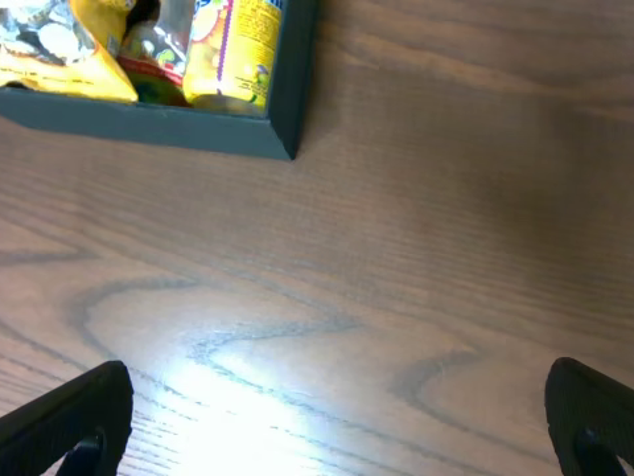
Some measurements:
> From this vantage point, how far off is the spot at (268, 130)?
The camera is 24.2 cm from the spot at (268, 130).
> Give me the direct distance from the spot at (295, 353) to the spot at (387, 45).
Just about 22.7 cm.
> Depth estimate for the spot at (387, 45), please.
The depth is 30.7 cm.
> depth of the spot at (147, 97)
Estimated at 29.4 cm.
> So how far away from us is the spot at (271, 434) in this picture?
Looks like 28.4 cm.
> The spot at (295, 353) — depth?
It's about 28.8 cm away.
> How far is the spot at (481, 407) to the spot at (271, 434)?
approx 13.8 cm
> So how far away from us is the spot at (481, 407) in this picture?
The camera is 27.2 cm from the spot at (481, 407).
